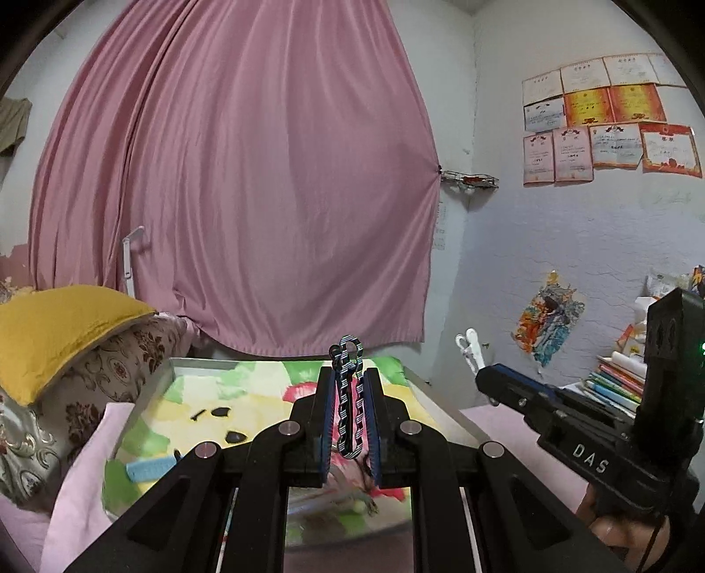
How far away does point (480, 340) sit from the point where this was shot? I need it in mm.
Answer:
1279 millimeters
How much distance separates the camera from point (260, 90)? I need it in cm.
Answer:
91.4 centimeters
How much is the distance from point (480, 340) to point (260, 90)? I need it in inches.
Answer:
64.9 inches
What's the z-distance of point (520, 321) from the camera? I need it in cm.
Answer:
103.3 centimeters
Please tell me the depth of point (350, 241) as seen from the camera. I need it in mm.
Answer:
1242 millimeters
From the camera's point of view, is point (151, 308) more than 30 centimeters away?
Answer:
yes
